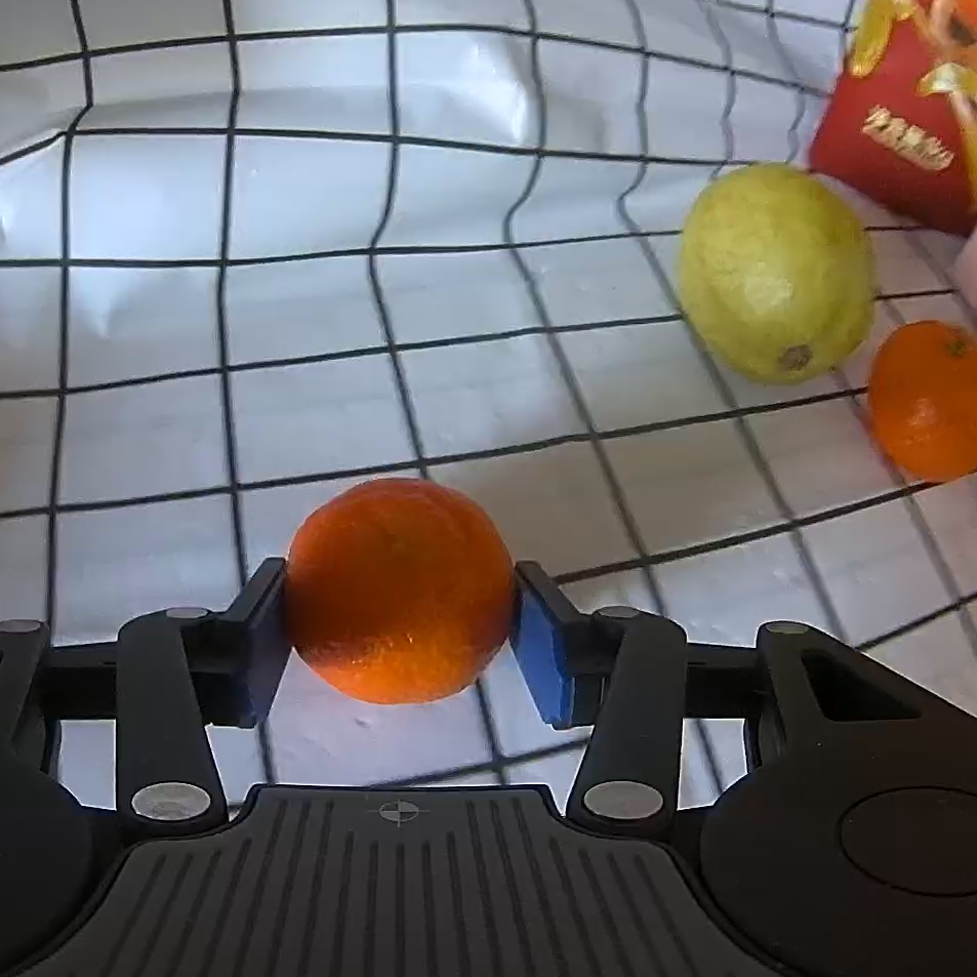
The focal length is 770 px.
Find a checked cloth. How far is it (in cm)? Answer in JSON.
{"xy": [149, 292], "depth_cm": 21.0}
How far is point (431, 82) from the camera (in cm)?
21.4
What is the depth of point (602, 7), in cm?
23.0
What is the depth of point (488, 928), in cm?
4.4
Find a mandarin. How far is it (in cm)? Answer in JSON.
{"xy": [400, 589], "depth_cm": 12.9}
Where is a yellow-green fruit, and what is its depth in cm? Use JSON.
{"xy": [776, 274], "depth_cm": 17.8}
